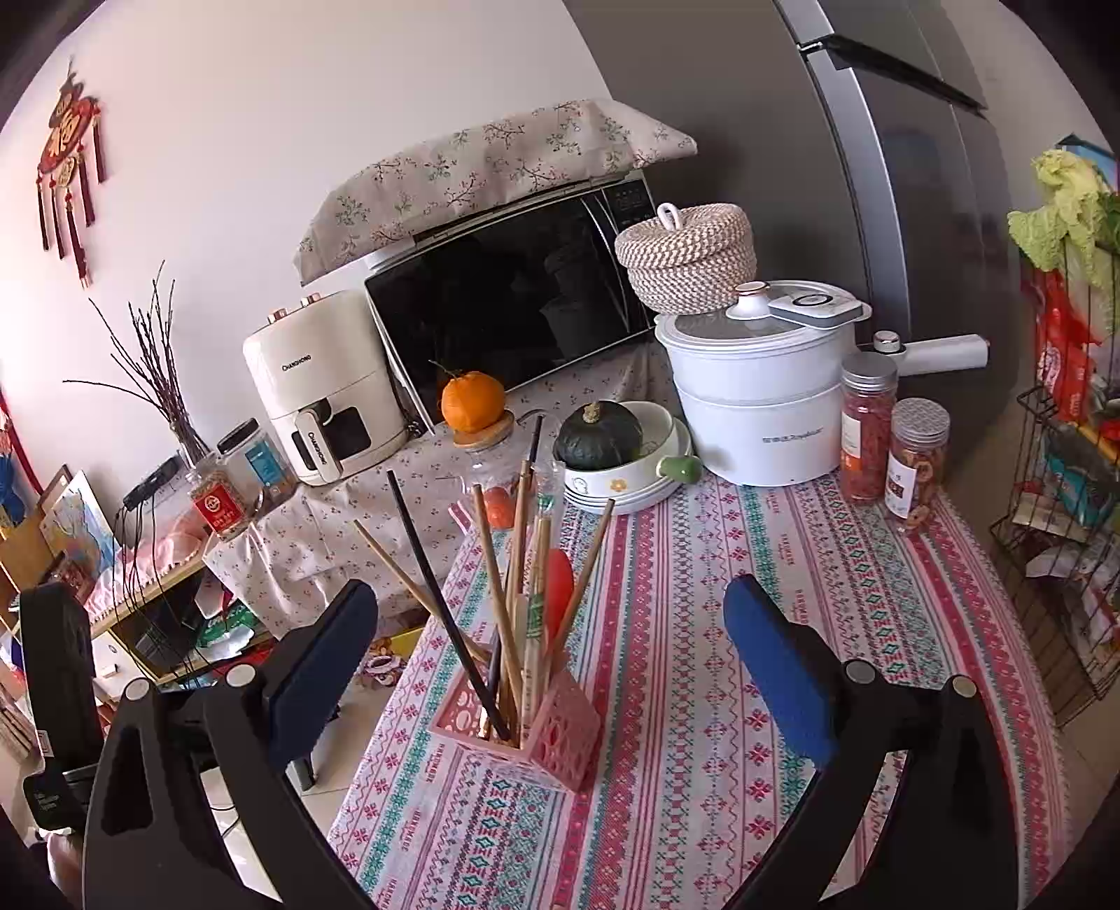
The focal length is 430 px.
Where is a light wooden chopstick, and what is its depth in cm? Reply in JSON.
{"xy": [554, 659], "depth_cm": 23.7}
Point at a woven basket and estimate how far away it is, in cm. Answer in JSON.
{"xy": [686, 260], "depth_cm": 39.6}
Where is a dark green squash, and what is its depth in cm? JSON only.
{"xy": [600, 437], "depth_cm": 47.5}
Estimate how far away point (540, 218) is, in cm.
54.3
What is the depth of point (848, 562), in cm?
32.0
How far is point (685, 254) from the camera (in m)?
0.390
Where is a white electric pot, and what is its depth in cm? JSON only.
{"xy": [756, 383], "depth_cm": 36.3}
